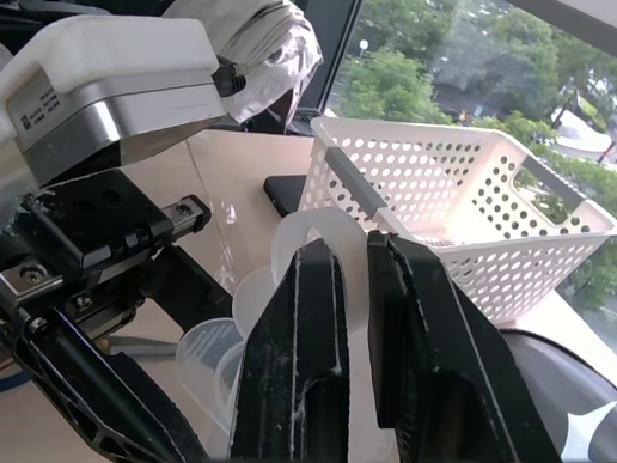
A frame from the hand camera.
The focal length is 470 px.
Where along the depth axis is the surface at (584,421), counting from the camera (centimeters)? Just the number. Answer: 34.9
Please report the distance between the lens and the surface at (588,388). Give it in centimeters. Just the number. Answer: 37.4
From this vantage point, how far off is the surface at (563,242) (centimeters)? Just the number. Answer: 38.5
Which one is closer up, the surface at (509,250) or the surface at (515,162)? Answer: surface at (509,250)
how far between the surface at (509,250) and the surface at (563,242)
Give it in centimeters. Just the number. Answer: 6.0
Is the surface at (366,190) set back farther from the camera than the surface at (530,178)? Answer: no
